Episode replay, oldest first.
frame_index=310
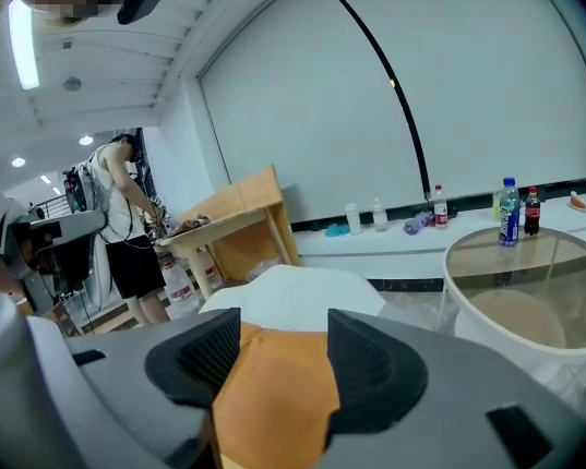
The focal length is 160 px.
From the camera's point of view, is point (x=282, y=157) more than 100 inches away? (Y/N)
N
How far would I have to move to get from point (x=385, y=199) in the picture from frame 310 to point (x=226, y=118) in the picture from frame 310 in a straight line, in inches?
Roughly 66.9 inches
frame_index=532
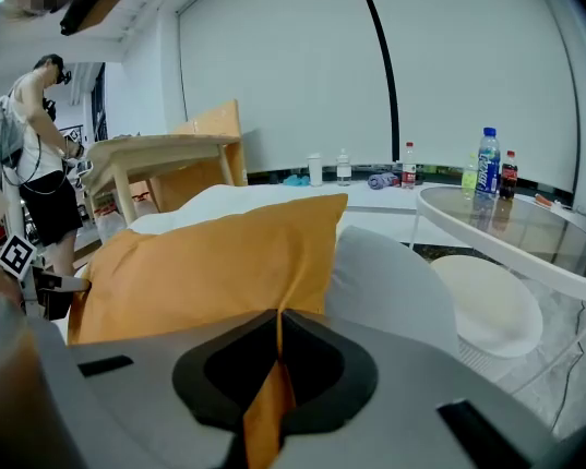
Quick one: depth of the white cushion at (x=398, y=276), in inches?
Roughly 8.0 inches
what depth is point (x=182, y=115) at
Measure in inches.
Roughly 46.6 inches
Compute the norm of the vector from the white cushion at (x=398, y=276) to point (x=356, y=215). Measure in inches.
Roughly 27.6 inches
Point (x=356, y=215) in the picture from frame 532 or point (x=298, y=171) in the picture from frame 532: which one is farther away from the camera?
Point (x=298, y=171) in the picture from frame 532
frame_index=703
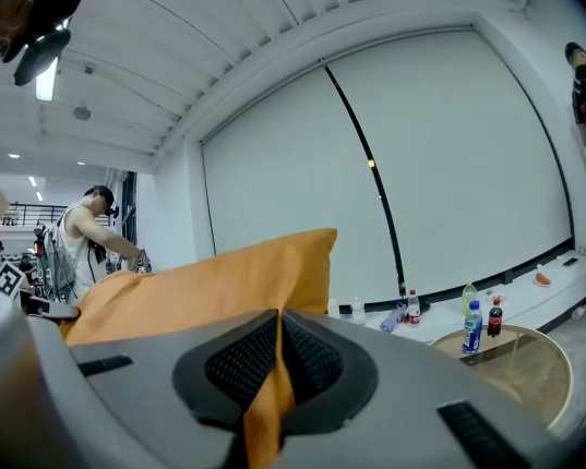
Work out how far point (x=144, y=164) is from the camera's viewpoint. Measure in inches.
Roughly 77.8 inches
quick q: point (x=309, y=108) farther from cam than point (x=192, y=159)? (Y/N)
N
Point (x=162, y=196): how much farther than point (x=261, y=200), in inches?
Roughly 21.1 inches
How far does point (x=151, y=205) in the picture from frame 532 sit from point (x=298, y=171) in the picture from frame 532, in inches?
Roughly 57.4 inches
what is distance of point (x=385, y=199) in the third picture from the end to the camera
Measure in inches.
Roughly 38.9 inches
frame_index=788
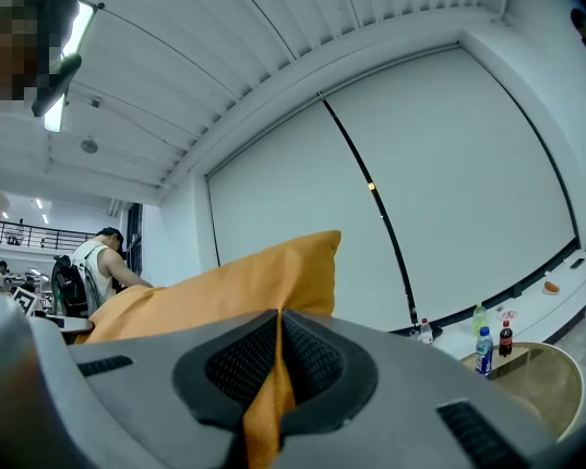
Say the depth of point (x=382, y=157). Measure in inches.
Roughly 42.7 inches
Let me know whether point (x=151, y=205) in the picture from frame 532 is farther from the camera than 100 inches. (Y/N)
N
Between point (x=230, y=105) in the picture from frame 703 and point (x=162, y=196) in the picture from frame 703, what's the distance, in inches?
Roughly 64.5 inches
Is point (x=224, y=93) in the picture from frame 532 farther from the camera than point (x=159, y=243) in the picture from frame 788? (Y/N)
N
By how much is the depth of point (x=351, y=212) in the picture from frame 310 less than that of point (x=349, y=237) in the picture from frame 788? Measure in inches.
6.3 inches
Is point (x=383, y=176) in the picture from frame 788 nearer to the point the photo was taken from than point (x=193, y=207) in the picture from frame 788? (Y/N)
Y
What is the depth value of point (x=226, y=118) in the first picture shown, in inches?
Roughly 55.9 inches
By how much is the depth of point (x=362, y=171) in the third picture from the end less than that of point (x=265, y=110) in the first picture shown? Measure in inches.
7.3 inches
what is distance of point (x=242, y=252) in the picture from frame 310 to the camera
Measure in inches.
Roughly 61.9 inches
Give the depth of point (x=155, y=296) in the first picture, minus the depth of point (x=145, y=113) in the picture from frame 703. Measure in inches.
-19.6 inches
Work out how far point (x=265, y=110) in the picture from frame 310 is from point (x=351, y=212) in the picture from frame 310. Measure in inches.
Roughly 43.6 inches
